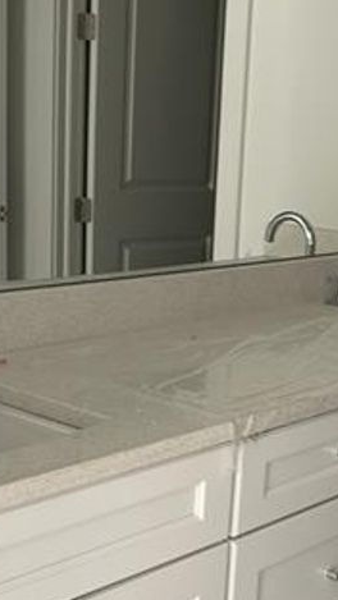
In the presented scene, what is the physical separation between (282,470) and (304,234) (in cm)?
104

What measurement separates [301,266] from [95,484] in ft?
4.36

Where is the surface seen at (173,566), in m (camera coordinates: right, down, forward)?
(0.01, 0.36, 1.54)

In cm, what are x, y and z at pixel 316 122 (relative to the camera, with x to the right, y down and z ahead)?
(35, -41, 273)

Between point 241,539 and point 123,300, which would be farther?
point 123,300

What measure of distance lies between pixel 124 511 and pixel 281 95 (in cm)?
140

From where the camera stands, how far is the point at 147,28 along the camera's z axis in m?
2.26

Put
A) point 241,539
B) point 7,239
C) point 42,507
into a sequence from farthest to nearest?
point 7,239
point 241,539
point 42,507

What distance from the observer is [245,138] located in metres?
2.50

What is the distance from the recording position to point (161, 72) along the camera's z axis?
7.56 feet

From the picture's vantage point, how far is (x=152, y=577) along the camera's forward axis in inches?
59.5

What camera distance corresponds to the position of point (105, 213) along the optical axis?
2178mm

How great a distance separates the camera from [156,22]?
2276 mm

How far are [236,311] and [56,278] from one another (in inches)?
20.6

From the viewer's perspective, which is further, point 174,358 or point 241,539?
point 174,358

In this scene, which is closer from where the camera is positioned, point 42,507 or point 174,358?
point 42,507

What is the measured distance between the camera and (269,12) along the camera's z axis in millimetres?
2522

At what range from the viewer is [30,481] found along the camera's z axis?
1.31m

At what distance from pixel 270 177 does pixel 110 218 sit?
53 centimetres

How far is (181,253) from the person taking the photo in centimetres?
234

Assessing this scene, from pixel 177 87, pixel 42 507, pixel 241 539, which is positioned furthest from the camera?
pixel 177 87

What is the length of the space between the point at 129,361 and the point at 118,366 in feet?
0.16

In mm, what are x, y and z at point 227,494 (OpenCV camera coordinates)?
(83, 278, 1620)
